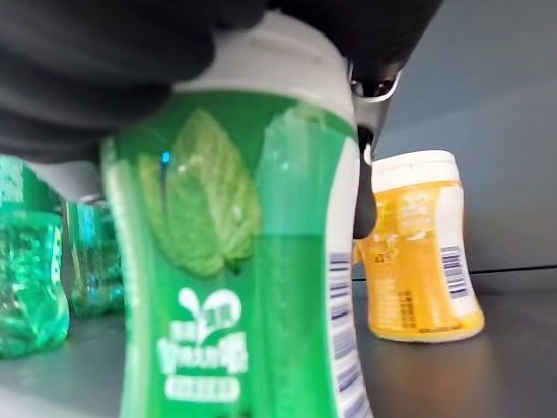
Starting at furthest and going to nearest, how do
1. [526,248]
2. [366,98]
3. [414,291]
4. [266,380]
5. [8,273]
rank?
[526,248] → [8,273] → [414,291] → [366,98] → [266,380]

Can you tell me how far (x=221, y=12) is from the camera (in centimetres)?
5.1

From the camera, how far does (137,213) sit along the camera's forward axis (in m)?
0.05

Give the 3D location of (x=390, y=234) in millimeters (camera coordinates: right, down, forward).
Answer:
(53, 13, 155)

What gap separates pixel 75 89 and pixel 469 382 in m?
0.12

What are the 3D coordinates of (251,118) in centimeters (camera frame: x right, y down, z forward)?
(-0.5, -1.5, 5.5)

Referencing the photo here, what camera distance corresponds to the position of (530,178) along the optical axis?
0.26m

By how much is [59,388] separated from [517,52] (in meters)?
0.38

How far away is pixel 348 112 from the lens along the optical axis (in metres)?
0.07

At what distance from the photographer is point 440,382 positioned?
10.1 cm

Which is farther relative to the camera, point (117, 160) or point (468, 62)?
point (468, 62)

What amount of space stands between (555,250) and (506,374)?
199mm

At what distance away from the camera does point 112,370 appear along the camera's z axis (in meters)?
0.15

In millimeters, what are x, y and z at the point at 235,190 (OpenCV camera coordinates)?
(-7, -3, 53)

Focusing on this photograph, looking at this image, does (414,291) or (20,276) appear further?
(20,276)

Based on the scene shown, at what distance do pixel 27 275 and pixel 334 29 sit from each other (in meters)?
0.26

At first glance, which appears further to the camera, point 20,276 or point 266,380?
point 20,276

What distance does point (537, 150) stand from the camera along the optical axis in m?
0.26

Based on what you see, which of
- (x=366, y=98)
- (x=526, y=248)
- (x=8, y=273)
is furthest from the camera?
(x=526, y=248)

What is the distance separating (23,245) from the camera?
222 millimetres

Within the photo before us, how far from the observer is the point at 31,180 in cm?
22.9

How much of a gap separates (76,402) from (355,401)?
11.3 cm

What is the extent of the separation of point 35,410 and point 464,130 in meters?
0.34
